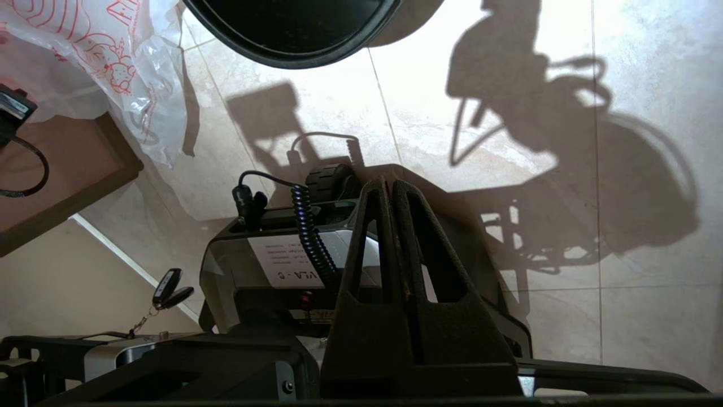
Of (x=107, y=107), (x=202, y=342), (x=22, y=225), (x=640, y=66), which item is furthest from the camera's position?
(x=107, y=107)

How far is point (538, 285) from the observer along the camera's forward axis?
707 mm

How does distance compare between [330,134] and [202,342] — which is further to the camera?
[330,134]

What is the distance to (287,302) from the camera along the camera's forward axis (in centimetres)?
55.7

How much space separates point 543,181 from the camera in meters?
0.599

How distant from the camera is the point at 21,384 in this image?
18.24 inches

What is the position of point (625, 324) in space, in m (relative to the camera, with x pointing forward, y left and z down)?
(0.696, -0.514, 0.232)

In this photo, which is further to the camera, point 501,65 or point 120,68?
point 120,68

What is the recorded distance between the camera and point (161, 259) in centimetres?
102.3

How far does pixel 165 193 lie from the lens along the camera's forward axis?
87.5 cm

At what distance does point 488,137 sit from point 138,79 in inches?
24.07

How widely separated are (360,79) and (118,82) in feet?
1.438

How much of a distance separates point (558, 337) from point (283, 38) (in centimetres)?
77.6

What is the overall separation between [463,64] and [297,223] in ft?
1.119

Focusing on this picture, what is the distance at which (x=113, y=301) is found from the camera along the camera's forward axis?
1.031 meters

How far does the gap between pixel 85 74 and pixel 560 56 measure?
0.824 metres

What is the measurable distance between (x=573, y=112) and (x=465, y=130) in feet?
0.512

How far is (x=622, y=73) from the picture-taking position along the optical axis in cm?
49.0

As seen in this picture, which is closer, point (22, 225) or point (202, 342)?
point (202, 342)

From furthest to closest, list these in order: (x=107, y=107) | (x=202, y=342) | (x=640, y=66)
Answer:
(x=107, y=107), (x=640, y=66), (x=202, y=342)

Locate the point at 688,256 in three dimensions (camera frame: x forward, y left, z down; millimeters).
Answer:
(594, -543, 86)

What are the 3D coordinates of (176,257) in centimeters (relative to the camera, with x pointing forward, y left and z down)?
(100.0, 50.4, 14.6)

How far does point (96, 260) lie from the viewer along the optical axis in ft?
3.356
